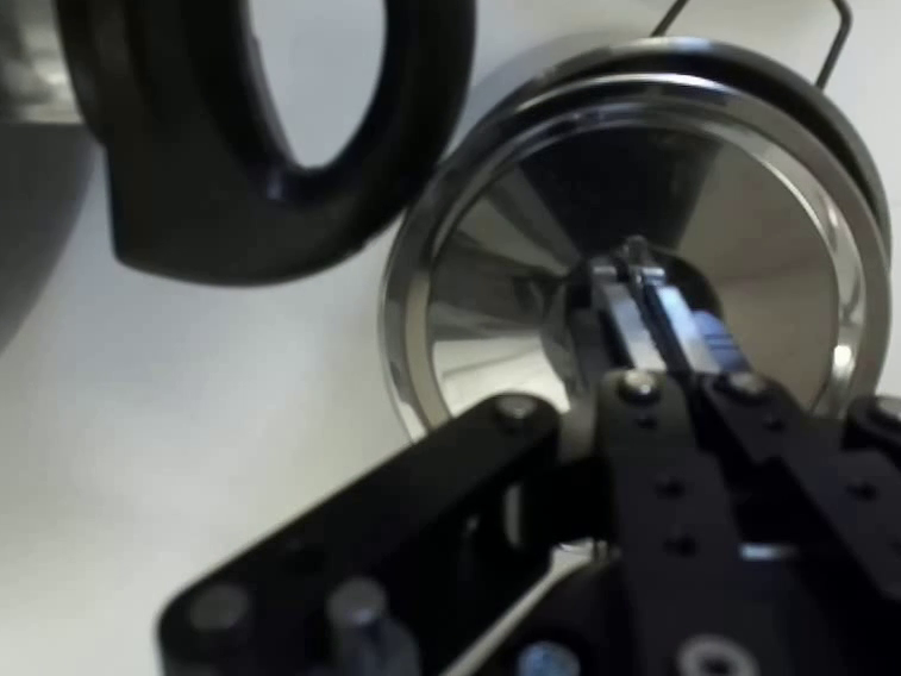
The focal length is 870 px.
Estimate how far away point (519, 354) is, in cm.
19.5
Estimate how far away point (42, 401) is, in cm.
25.7
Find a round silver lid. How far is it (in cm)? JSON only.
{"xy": [663, 160], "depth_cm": 18.3}
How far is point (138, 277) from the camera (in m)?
0.24
